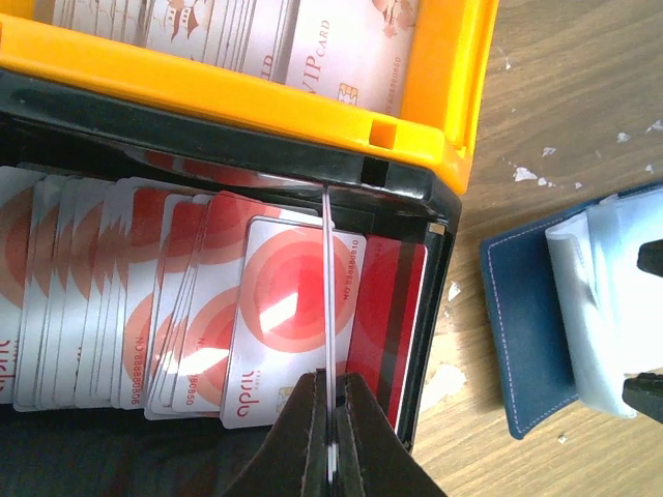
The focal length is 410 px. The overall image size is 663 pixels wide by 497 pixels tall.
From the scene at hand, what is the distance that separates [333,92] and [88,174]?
9.6cm

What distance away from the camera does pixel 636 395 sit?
0.438 ft

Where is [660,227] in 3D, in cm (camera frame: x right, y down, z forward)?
(17.8, -1.4, 21.7)

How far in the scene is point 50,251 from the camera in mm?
144

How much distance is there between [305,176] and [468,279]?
13.3 centimetres

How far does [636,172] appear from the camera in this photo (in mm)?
226

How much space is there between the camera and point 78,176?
0.474 ft

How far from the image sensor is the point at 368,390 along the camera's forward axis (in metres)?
0.081

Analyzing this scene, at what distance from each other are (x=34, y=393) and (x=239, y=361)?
7.4 cm

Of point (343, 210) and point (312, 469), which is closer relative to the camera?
point (312, 469)

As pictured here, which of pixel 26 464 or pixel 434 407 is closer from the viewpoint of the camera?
pixel 26 464

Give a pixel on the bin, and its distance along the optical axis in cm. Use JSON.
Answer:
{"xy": [207, 135], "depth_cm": 9.6}

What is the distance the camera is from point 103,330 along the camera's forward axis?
151mm

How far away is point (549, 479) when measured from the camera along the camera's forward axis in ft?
0.767

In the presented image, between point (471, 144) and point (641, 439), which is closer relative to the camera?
point (471, 144)

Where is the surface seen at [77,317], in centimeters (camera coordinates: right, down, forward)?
(-9.3, 2.4, 14.8)

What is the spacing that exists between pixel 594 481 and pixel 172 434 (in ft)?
0.809

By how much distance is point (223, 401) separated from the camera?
16.3 centimetres
